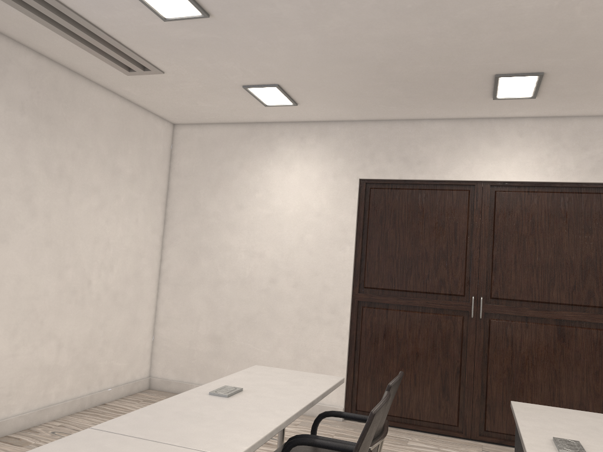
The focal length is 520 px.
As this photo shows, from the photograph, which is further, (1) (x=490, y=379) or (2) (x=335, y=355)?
(2) (x=335, y=355)

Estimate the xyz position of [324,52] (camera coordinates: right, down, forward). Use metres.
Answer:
(0.16, -1.22, 3.66)

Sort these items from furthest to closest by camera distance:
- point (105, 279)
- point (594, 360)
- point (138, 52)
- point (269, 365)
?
point (269, 365) → point (105, 279) → point (594, 360) → point (138, 52)

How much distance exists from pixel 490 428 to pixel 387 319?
129 cm

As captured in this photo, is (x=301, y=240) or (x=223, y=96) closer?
(x=223, y=96)

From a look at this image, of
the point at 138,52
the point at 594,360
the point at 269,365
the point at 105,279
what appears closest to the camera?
the point at 138,52

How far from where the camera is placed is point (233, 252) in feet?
18.1

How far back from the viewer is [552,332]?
179 inches

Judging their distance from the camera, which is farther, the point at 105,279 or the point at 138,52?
the point at 105,279

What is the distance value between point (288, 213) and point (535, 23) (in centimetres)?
296

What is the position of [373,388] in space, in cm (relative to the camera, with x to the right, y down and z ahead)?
(69, 154, 496)

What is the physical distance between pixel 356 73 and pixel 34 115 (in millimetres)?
2518

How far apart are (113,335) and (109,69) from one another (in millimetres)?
2489

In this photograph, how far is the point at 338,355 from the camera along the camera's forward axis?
199 inches

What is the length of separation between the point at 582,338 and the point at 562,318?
0.71 ft

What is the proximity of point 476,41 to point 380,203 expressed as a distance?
2.07m

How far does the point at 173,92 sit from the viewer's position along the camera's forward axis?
4.77 meters

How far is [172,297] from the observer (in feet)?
18.7

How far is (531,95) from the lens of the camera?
415 cm

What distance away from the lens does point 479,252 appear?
15.7 feet

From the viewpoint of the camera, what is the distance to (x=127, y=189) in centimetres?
518

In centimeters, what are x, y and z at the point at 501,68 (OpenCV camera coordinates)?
(142, -112, 371)

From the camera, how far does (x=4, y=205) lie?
384 centimetres
